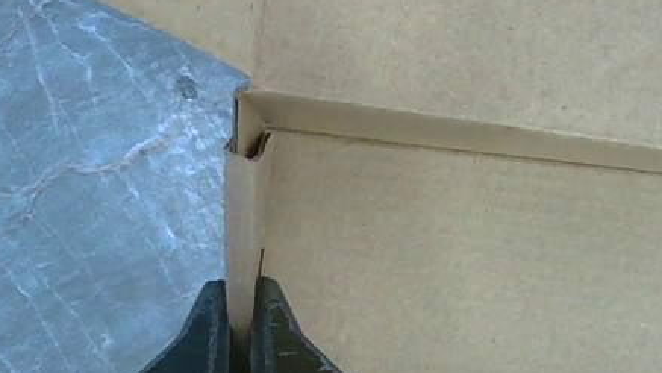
Should the jaws be shifted right to match up with the box located at (555, 41)? (Y/N)
=> Y
I'd like the distance from the camera to the box located at (555, 41). Roughly is fine.
=> 6 inches
